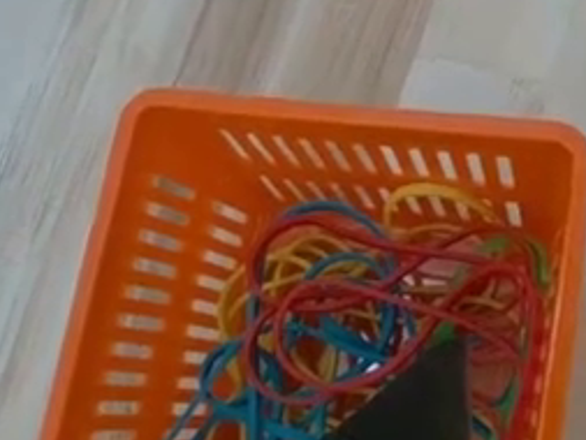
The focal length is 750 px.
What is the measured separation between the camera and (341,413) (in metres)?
0.20

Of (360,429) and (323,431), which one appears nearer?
(360,429)

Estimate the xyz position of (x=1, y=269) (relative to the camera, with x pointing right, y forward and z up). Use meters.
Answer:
(-0.092, 0.274, -0.017)

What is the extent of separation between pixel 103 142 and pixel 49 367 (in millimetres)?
74

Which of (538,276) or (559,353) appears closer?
(559,353)

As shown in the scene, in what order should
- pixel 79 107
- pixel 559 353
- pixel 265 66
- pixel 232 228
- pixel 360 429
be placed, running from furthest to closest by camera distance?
pixel 79 107 > pixel 265 66 > pixel 232 228 > pixel 559 353 > pixel 360 429

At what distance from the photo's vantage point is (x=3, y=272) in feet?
0.90

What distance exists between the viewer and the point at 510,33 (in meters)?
0.22

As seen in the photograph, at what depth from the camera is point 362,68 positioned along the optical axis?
0.24 m

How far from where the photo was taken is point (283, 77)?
249 millimetres

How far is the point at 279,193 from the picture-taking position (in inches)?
8.49

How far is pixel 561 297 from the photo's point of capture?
0.483 feet

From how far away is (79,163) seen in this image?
27.1cm

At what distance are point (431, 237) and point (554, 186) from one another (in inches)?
1.71

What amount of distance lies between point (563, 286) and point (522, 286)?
0.04m

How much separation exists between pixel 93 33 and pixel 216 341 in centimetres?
12.4

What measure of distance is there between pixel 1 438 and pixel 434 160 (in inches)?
6.67

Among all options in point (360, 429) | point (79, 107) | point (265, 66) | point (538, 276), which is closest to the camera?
point (360, 429)

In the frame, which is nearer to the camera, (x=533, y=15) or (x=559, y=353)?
(x=559, y=353)

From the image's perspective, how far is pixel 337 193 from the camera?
0.20m

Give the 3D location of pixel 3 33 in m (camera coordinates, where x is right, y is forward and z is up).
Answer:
(-0.098, 0.297, 0.065)

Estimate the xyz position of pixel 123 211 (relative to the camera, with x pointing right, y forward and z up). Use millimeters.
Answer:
(-39, 194, 2)

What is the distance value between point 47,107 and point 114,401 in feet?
0.41
